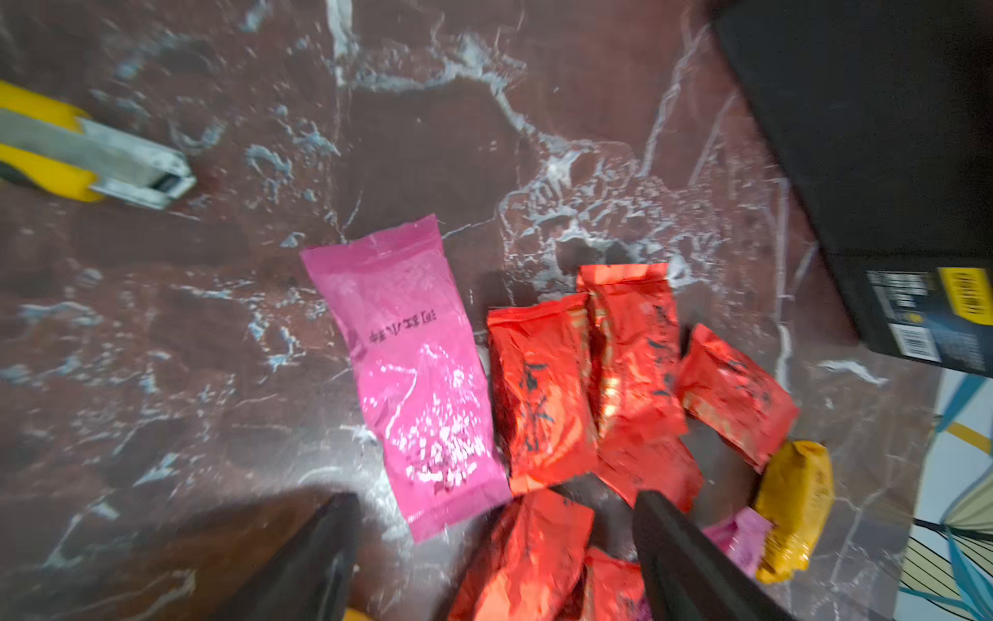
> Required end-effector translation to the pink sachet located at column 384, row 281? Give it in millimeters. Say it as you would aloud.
left: forty-five millimetres / up: thirty-four millimetres / forward: sixty-eight millimetres
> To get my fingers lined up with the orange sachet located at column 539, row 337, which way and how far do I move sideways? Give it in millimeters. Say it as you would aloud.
right: twenty-three millimetres
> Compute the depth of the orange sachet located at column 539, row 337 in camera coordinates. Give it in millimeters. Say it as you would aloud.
one hundred seventy-seven millimetres
